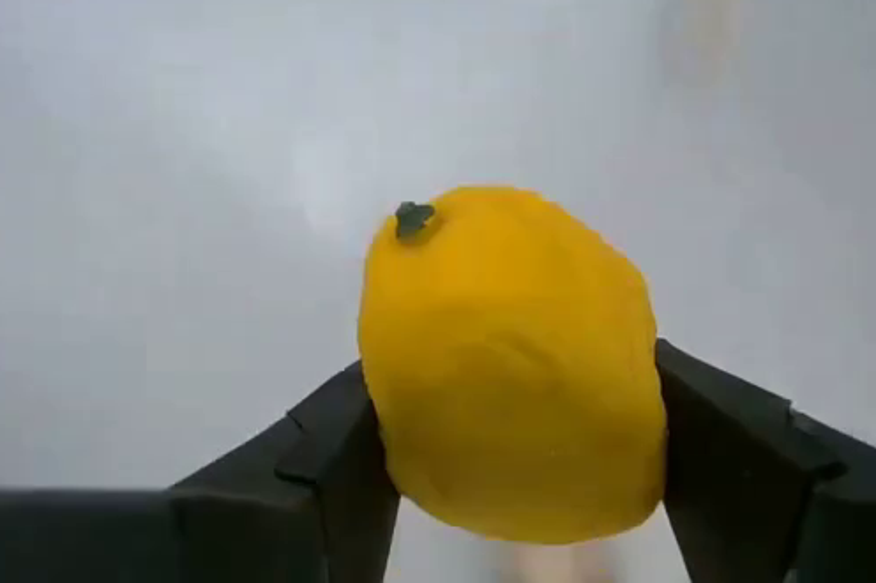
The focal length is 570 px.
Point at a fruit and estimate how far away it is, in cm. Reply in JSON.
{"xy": [511, 333], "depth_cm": 6.9}
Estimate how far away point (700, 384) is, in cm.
8.2
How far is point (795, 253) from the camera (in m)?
0.281
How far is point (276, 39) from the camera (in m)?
0.245
